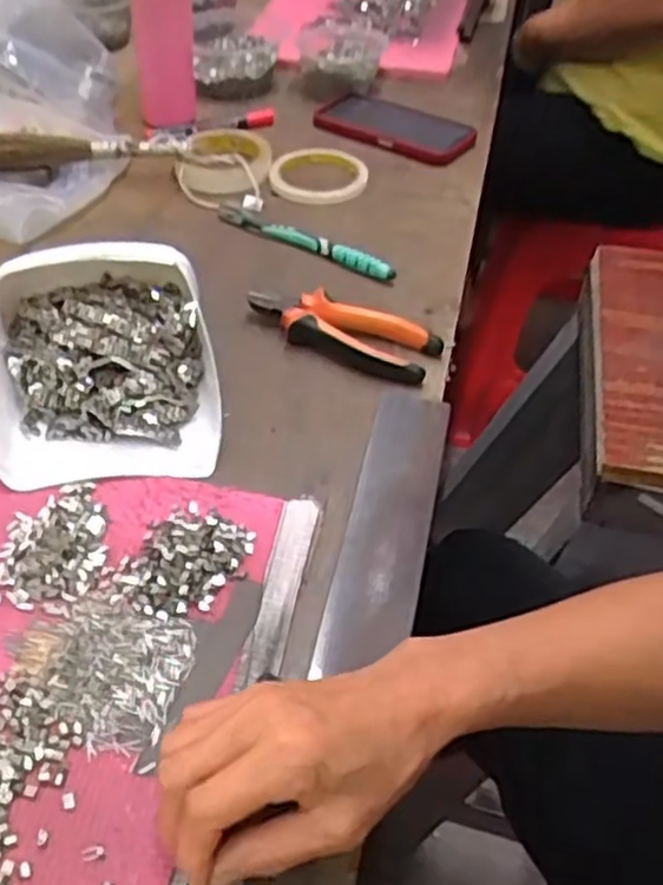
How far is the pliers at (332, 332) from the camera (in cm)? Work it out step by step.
Opposite edges: (249, 293), (438, 357)
Real size across the view: about 15.3 cm
Apparent size = sqrt((438 - 249)^2 + (357 - 293)^2) = 200 px
Focal length: about 820 px
Depth = focal length * real size / apparent size = 820 * 15.3 / 200 = 62.7 cm
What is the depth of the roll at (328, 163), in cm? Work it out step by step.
Opposite edges: (267, 176), (369, 176)
Real size across the view: about 10.3 cm
Apparent size = 369 - 267 = 102 px
Depth = focal length * real size / apparent size = 820 * 10.3 / 102 = 82.8 cm
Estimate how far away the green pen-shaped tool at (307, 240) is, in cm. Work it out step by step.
Opposite edges: (218, 206), (395, 276)
Real size across the view: about 17.0 cm
Apparent size = sqrt((395 - 218)^2 + (276 - 206)^2) = 190 px
Depth = focal length * real size / apparent size = 820 * 17.0 / 190 = 73.4 cm
